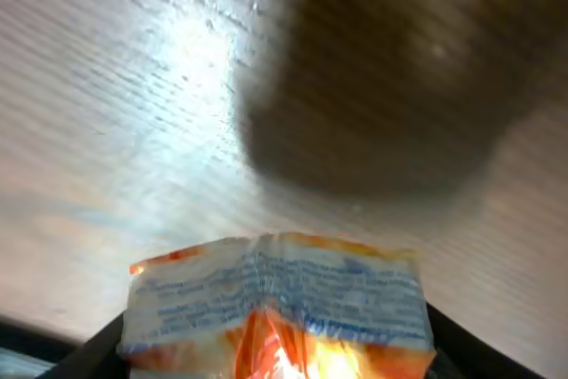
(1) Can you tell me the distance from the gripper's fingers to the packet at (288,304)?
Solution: 3.2 cm
